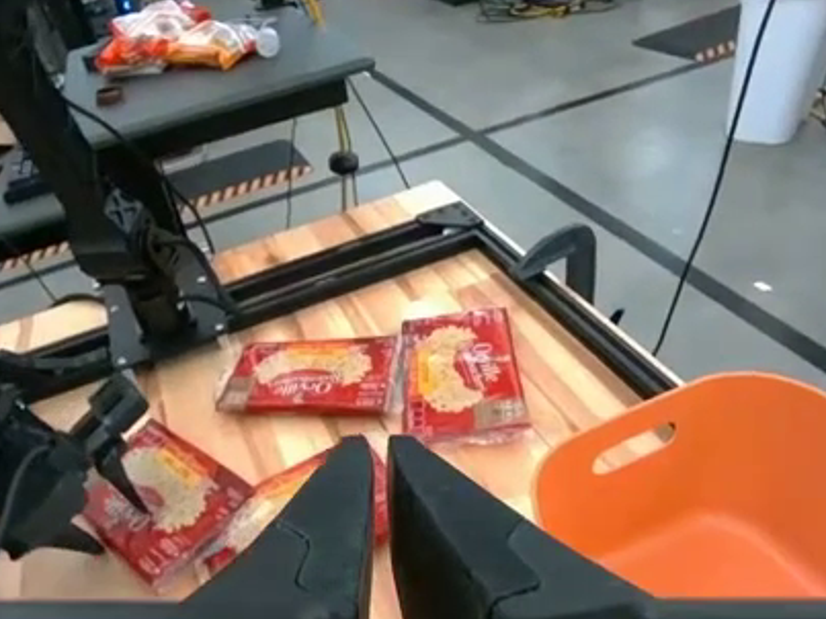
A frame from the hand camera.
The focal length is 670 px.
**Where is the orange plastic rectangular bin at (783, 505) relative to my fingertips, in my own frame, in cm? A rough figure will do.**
28 cm to the right, 18 cm down and 25 cm forward to get there.

